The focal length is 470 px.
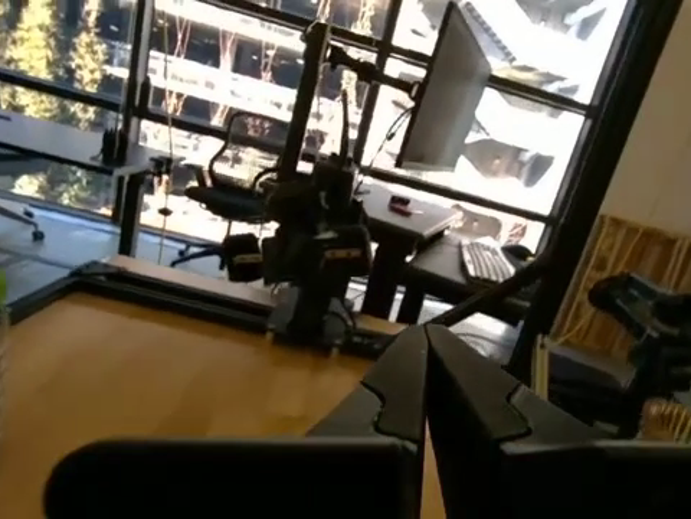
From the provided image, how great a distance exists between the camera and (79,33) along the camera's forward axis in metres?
3.335

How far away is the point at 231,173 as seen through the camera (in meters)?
3.657

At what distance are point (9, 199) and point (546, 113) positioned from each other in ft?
12.999

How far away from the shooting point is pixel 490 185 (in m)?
3.736

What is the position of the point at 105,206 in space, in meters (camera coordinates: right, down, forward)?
(-1.725, -0.378, 3.484)

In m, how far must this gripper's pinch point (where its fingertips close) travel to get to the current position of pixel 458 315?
0.656

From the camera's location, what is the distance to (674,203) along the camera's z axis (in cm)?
323.7

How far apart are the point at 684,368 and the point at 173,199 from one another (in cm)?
325.0

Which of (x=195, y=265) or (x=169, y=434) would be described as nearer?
(x=169, y=434)

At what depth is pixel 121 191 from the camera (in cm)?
224.9

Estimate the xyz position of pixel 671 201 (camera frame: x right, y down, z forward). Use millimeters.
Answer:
(2397, -429, 3239)

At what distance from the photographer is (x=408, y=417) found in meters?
0.063

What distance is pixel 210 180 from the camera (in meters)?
3.421

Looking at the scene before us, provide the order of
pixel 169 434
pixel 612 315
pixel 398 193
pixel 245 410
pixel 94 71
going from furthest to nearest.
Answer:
pixel 94 71, pixel 398 193, pixel 612 315, pixel 245 410, pixel 169 434

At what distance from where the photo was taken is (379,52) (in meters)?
3.462

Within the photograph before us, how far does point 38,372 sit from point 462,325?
0.755 m

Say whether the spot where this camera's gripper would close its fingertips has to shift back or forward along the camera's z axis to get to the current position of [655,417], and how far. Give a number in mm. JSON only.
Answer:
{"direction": "forward", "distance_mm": 183}

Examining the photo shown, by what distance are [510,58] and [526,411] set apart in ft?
12.960

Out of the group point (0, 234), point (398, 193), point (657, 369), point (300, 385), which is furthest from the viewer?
point (0, 234)

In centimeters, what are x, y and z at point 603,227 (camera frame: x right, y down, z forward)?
(194.4, -24.3, 336.1)

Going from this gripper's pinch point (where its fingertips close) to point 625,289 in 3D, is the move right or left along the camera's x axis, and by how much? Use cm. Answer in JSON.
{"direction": "right", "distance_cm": 56.6}

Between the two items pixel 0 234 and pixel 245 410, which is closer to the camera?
pixel 245 410

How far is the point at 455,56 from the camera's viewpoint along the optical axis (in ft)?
3.834

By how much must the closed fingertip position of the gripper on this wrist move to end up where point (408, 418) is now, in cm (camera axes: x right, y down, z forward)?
(-0.9, 0.1, -4.6)

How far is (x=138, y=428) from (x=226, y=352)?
0.647ft

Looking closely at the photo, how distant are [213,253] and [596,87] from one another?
3.159 m

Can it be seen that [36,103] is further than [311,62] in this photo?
Yes
